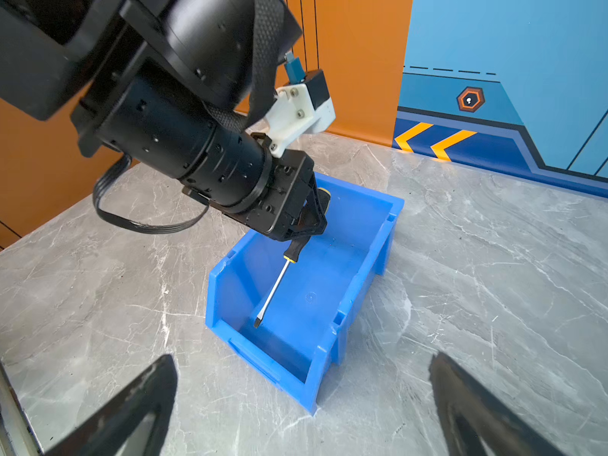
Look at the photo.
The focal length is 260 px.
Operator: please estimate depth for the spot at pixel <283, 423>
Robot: around 0.29 meters
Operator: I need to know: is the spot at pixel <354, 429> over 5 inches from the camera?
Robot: yes
